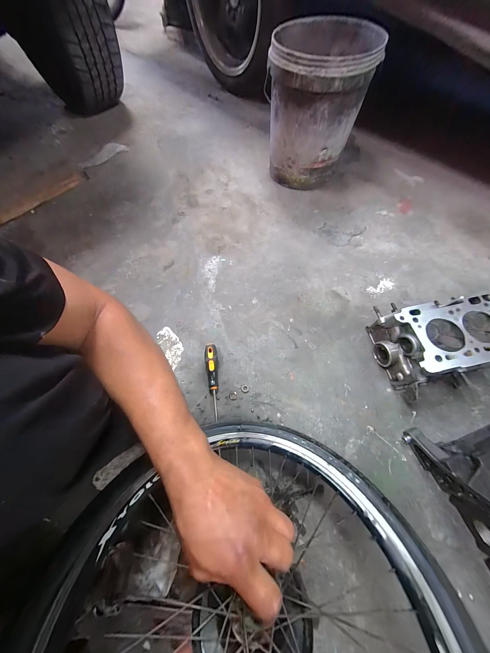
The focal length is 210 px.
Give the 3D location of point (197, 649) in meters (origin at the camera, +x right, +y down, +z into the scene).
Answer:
(-0.050, 0.338, 0.216)

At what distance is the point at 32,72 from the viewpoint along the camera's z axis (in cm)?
132.7

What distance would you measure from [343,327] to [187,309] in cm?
42.8

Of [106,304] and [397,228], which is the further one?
[397,228]

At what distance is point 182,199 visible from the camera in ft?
2.55

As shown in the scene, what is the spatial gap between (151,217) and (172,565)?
91.8 cm

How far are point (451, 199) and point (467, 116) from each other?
297mm

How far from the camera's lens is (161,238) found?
0.70 meters

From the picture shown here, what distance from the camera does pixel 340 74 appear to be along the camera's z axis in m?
0.49

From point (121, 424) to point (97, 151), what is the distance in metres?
1.13

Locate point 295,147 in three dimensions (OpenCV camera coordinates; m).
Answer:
(0.157, -0.562, 0.650)

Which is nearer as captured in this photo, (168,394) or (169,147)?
(168,394)

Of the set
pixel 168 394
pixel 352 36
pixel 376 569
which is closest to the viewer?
pixel 168 394

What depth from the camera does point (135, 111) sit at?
1.09 metres

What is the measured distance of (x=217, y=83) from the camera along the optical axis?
1119 millimetres

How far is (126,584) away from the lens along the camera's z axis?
35.2 cm

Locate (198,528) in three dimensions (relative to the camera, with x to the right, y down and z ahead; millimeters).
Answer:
(-40, 176, 181)

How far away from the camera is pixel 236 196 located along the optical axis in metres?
0.77

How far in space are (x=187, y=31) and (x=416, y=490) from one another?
2.45 meters

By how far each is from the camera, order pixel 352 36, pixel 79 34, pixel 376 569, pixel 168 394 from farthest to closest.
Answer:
1. pixel 79 34
2. pixel 352 36
3. pixel 376 569
4. pixel 168 394

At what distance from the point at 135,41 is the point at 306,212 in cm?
213.3

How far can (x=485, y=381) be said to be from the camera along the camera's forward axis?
1.561 feet

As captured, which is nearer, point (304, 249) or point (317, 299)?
point (317, 299)
